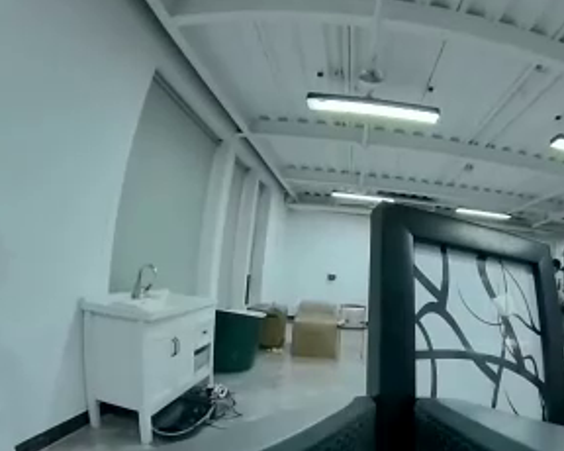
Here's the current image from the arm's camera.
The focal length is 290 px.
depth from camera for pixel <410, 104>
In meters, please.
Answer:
2.31
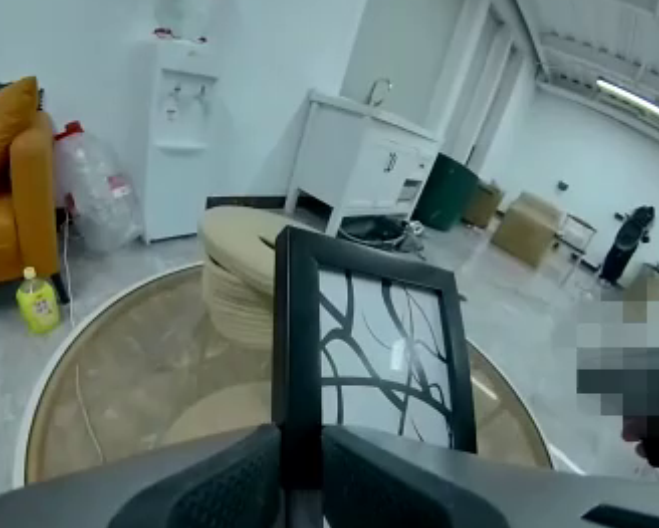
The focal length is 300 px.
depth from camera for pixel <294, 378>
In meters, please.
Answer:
0.10
